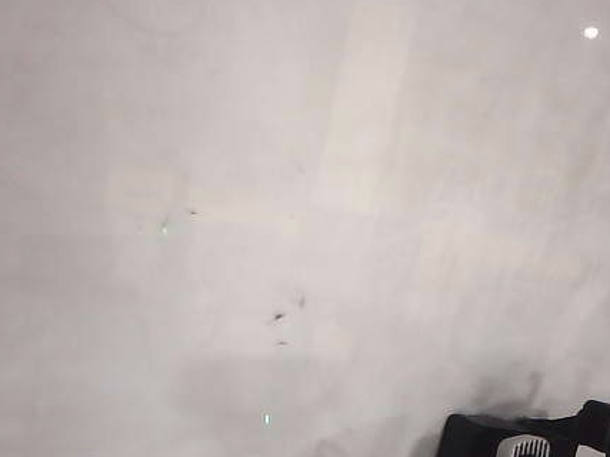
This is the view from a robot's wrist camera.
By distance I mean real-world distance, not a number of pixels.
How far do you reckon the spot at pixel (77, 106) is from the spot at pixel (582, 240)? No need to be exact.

308 millimetres.

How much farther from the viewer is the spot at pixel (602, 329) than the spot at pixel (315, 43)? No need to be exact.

168 millimetres.

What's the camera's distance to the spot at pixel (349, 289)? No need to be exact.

327 millimetres.

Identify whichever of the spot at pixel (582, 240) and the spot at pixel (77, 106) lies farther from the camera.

The spot at pixel (582, 240).

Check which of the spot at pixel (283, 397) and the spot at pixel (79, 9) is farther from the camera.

The spot at pixel (283, 397).

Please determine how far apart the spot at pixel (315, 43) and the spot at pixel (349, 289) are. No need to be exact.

121 millimetres.

